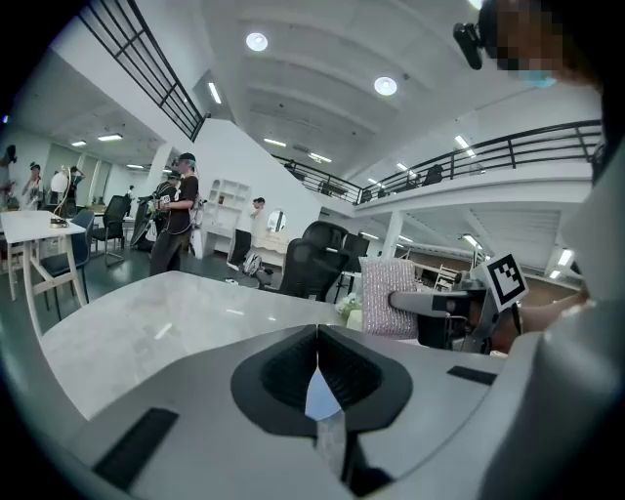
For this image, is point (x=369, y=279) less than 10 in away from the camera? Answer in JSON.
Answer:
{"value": true}
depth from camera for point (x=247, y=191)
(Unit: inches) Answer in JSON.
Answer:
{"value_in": 128.7}
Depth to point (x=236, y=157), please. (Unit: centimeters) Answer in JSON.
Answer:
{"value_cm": 304.8}
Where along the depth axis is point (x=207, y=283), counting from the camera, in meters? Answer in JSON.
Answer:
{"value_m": 0.560}
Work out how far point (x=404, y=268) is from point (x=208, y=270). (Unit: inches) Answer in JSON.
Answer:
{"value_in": 117.1}
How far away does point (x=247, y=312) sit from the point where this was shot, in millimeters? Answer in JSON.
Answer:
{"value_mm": 469}
